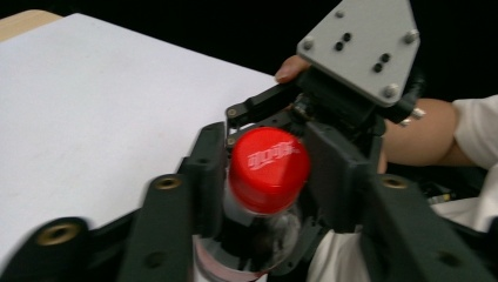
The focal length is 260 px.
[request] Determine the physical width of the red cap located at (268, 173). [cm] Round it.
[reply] I'd say 3 centimetres.
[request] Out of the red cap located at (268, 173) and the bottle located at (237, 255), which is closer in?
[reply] The red cap is closer.
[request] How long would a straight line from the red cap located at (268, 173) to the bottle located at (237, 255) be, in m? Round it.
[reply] My estimate is 0.06 metres.
